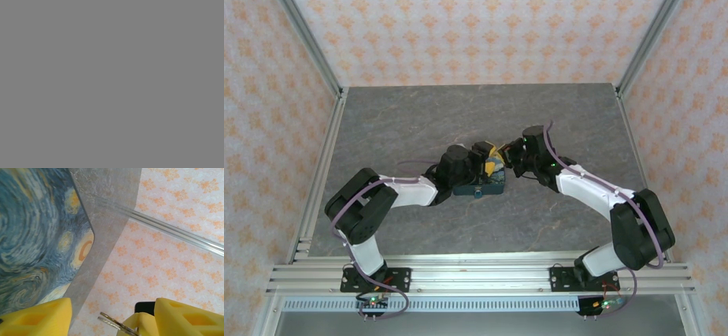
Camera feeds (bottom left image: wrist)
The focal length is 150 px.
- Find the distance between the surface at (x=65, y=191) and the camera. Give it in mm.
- About 69 mm.
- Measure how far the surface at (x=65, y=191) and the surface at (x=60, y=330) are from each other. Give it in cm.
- About 7.0 cm.
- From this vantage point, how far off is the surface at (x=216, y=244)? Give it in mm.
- About 666 mm.
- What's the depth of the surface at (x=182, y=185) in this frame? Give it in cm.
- About 49.5 cm.
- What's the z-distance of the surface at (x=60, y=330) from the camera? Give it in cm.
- About 7.7 cm.
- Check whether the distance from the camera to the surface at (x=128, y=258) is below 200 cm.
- Yes.
